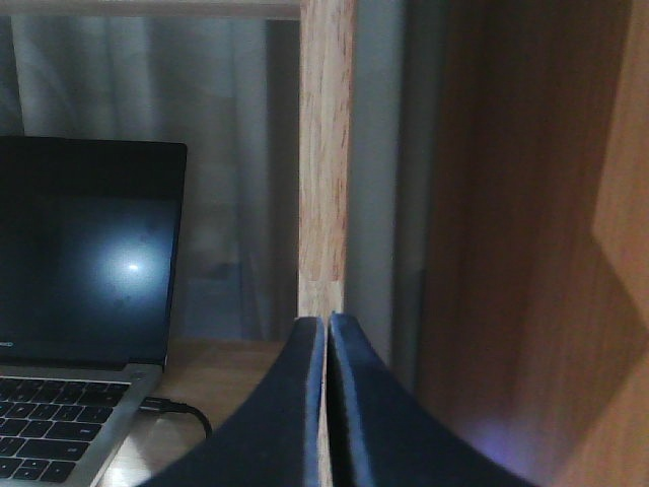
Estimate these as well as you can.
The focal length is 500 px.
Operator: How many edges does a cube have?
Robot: Twelve edges
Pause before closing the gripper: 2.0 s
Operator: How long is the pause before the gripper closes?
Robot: The pause before the gripper closes is 2.0 s.
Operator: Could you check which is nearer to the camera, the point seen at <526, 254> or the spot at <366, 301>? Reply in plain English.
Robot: Of the point seen at <526, 254> and the spot at <366, 301>, the camera is closer to the point seen at <526, 254>.
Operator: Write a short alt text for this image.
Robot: A gripper's view of an open laptop beside a wooden post, with a curtain behind.
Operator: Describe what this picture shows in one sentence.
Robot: An open laptop with a dark screen and a cable plugged into its side sits on a wooden surface, with a wooden post, a grey curtain and a brown wooden panel around it and dark gripper fingers in the foreground.
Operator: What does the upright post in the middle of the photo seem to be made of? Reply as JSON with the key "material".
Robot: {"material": "wood"}
